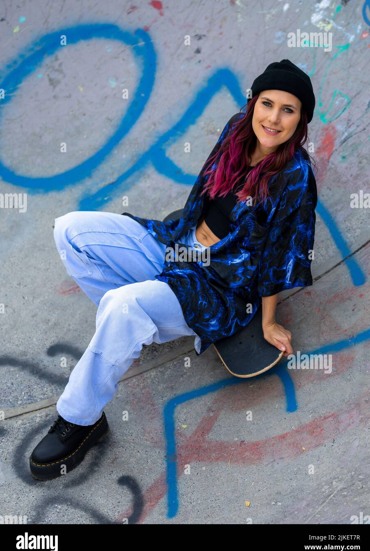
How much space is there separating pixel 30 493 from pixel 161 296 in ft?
3.96

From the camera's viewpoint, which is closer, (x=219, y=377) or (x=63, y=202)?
(x=219, y=377)

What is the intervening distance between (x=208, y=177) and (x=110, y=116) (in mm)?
1559

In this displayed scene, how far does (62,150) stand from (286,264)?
2.17 meters

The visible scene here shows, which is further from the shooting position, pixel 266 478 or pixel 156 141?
pixel 156 141

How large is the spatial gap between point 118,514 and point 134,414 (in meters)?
0.55

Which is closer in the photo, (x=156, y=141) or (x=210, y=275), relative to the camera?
(x=210, y=275)

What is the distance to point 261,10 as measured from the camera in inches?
164

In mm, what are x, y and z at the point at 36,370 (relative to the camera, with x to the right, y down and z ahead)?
(-889, 570, 3352)

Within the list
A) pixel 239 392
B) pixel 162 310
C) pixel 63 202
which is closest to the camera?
pixel 162 310

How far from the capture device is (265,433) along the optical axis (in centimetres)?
285

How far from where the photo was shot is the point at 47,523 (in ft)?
8.71

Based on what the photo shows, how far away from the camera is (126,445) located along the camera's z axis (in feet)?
9.66

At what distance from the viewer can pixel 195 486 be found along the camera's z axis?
2742mm

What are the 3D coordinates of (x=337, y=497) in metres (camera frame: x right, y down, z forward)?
(0.69, 1.00, 2.52)

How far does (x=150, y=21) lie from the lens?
4295 mm

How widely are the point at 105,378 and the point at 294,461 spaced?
1.00 metres

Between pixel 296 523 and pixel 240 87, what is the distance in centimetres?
290

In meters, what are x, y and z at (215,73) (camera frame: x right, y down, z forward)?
(0.22, -1.49, 4.09)

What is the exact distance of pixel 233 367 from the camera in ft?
9.29

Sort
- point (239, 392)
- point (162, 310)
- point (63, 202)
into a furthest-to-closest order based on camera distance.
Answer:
point (63, 202)
point (239, 392)
point (162, 310)

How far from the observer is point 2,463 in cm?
292
